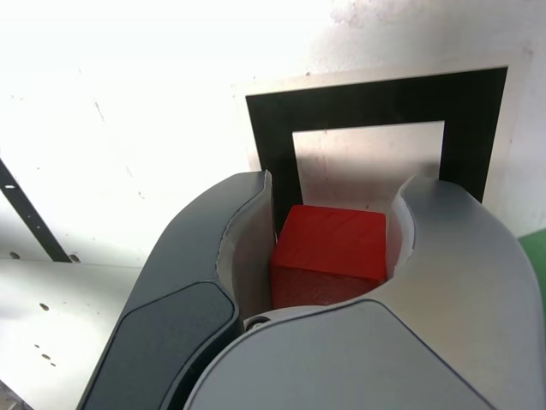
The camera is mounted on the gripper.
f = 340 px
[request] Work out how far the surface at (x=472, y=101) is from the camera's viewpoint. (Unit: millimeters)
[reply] About 124 millimeters from the camera.
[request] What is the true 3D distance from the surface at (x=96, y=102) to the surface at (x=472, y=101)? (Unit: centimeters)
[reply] About 17 centimeters, straight-line.
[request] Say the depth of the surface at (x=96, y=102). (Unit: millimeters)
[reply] I'd say 166 millimeters.
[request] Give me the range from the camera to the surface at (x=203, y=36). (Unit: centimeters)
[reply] Its depth is about 13 centimeters.
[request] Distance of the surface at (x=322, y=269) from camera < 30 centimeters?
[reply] Yes
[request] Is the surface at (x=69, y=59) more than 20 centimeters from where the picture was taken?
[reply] No
